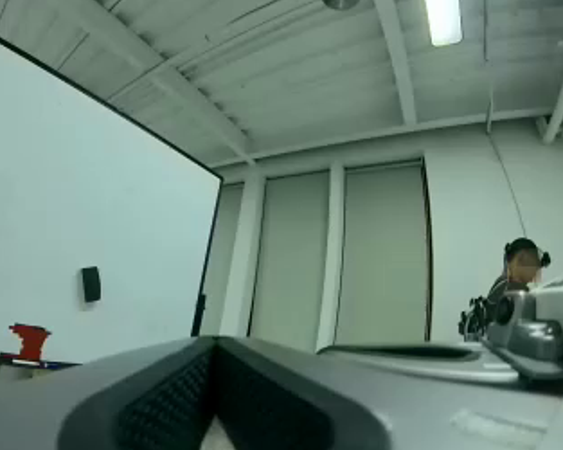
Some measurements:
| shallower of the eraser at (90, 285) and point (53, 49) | the eraser at (90, 285) |
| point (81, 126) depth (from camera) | 23 in |
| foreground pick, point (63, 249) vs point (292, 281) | point (63, 249) |
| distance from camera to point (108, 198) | 27 in |
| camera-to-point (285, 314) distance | 86 in |
